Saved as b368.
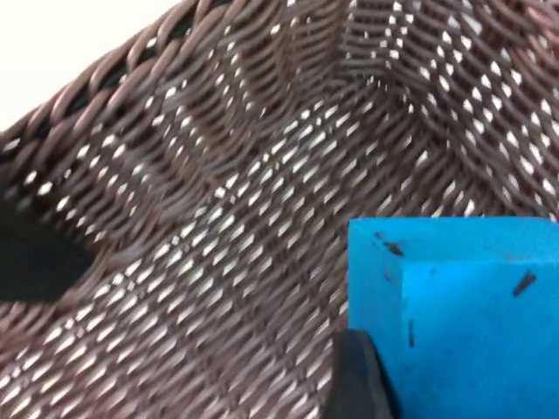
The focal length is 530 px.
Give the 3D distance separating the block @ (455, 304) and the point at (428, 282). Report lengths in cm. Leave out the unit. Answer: 0.5
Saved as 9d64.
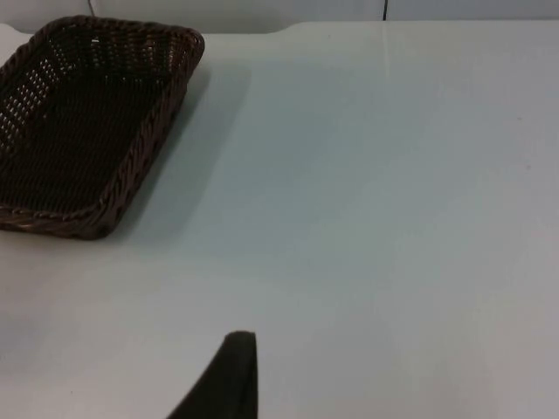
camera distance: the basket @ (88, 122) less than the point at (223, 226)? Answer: nope
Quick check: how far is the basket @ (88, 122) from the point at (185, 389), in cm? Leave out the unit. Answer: 32.9
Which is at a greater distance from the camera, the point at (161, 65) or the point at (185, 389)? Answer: point at (161, 65)
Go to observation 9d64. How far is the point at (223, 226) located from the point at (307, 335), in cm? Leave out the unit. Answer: 13.7
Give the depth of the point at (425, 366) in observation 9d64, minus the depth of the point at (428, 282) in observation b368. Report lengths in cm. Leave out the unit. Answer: 32.0
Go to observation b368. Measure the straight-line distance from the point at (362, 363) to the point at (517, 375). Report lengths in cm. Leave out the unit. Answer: 2.6
